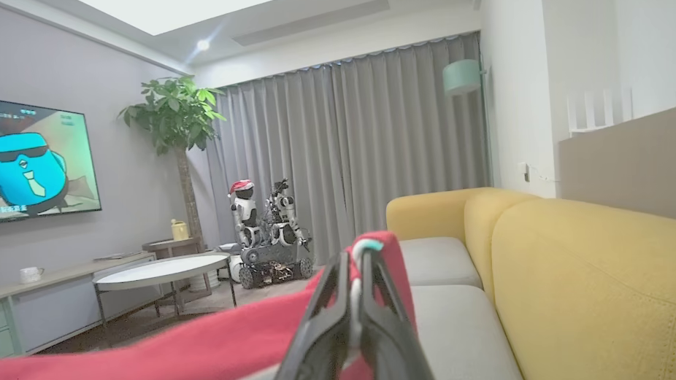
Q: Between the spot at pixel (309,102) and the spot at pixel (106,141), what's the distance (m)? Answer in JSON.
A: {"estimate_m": 1.857}
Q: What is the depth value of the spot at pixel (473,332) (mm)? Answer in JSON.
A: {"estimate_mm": 958}
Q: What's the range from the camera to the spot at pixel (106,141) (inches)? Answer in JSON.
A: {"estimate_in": 116.2}
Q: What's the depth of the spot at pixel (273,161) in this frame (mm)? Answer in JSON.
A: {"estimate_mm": 3961}
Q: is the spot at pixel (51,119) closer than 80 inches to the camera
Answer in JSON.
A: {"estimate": false}
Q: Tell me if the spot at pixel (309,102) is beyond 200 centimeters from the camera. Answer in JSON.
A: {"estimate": true}
